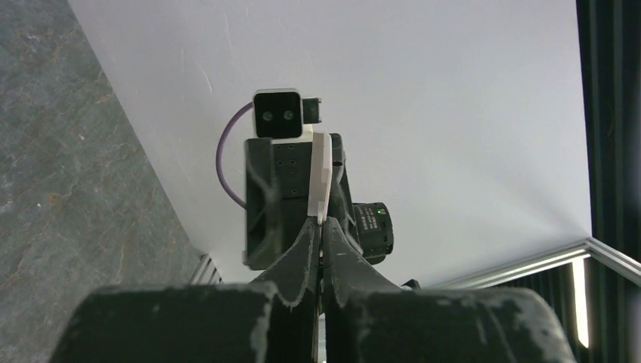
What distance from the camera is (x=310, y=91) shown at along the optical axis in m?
0.68

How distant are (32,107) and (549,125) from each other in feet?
3.10

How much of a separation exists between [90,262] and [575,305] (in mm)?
3517

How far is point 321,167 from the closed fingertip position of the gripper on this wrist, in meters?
0.03

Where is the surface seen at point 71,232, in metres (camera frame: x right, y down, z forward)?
(-0.333, 0.066, 0.423)

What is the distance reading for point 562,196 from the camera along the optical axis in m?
0.79

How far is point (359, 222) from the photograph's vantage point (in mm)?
317

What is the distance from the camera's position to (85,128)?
50.8cm

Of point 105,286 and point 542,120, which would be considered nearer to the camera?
point 105,286

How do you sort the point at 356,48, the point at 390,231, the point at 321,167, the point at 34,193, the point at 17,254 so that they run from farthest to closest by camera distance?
1. the point at 356,48
2. the point at 34,193
3. the point at 17,254
4. the point at 390,231
5. the point at 321,167

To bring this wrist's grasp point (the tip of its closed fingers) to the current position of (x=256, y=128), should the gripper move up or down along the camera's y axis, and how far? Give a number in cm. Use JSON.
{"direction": "up", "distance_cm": 6.6}

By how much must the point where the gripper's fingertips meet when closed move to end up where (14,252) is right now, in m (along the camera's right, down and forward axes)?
(-0.332, 0.056, 0.198)

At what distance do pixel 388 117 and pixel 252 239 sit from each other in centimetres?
55.0

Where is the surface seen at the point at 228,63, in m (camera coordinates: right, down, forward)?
(-0.195, -0.239, 0.653)

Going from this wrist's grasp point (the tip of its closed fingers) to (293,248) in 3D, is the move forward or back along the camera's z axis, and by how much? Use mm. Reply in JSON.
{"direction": "back", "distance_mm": 48}

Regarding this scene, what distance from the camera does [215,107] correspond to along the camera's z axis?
2.219 feet

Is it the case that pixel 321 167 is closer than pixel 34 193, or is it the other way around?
pixel 321 167

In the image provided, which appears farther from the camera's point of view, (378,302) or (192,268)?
(192,268)

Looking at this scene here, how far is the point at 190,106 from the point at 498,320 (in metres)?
0.72

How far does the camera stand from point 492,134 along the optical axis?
73.1cm

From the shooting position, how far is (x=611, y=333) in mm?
2663

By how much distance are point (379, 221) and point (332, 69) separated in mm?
439

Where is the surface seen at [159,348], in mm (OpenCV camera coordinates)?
(-16, 16, 31)

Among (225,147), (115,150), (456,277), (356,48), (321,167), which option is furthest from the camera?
(456,277)

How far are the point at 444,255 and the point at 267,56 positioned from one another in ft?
2.07

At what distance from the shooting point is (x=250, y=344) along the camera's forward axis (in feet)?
0.10

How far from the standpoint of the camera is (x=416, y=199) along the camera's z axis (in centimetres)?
77.3
